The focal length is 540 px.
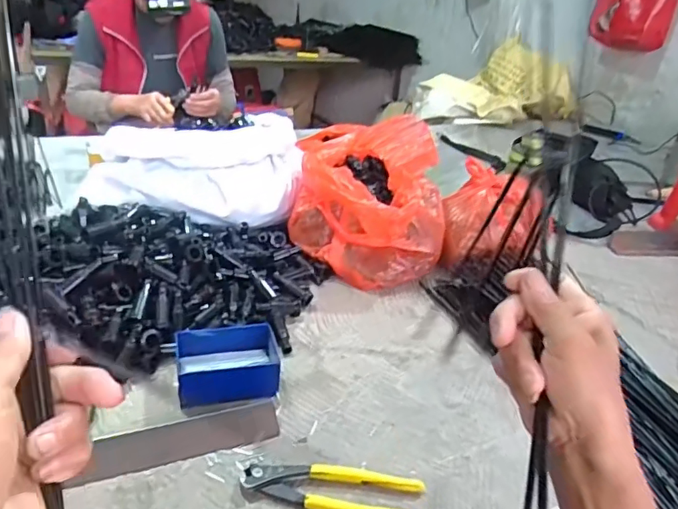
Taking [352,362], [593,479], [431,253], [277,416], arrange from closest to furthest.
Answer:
1. [593,479]
2. [277,416]
3. [352,362]
4. [431,253]

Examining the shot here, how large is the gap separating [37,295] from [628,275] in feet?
3.226

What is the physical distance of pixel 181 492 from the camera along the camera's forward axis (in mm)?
482

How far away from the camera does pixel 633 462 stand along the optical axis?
30.0cm

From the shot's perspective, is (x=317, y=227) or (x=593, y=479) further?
(x=317, y=227)

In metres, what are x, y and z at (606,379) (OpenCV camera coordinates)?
(0.153, 0.072, 0.306)

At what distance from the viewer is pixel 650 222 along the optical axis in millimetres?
1294

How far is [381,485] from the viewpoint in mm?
503

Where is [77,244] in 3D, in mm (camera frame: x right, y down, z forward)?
(-330, -13, 674)

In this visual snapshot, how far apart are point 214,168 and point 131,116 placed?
39.30 inches

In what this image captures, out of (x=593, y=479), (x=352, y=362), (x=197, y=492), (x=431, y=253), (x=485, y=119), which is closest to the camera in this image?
(x=593, y=479)

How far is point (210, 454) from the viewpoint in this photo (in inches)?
20.73

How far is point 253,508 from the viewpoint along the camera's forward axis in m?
0.470

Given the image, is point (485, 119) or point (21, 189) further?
point (485, 119)

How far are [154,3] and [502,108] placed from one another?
1.314 metres

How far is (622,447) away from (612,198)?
1126mm

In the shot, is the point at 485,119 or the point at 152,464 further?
the point at 485,119

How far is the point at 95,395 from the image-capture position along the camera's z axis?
0.257m

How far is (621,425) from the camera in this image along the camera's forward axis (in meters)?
0.303

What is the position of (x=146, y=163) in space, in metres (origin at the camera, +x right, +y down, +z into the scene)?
(-0.314, -0.148, 0.872)

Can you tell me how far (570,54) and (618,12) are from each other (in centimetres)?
42.3

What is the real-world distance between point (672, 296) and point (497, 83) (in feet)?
5.804

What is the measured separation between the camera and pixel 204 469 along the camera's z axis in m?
0.508
